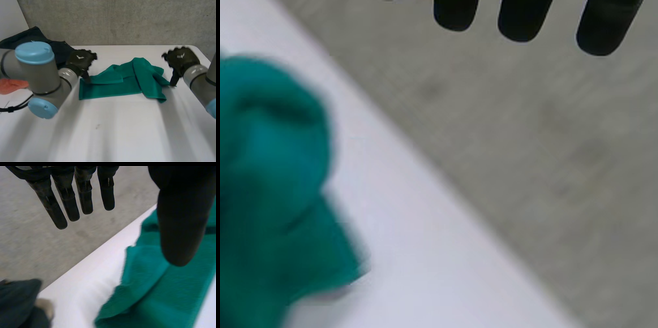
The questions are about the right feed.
Let me know the depth of pixel (436,300). Round it.
45 cm

Let me know the depth of pixel (240,33). Round it.
53 cm

Taking 30 cm as the threshold, is pixel (494,81) beyond it from the camera? Yes or no?
Yes

Please estimate how far pixel (557,222) lies from pixel (436,300). Round it.
26 cm

If I drew a straight line from pixel (240,33) to pixel (372,242), how long would it be? Round it.
27 cm

Say which is nearer to the lens: pixel (276,57) or pixel (557,222).
Pixel (276,57)

At what distance from the camera does pixel (372,242) appear? Round it.
44 cm

Along the viewing direction, how far away is pixel (453,270)? Round it.
52 cm

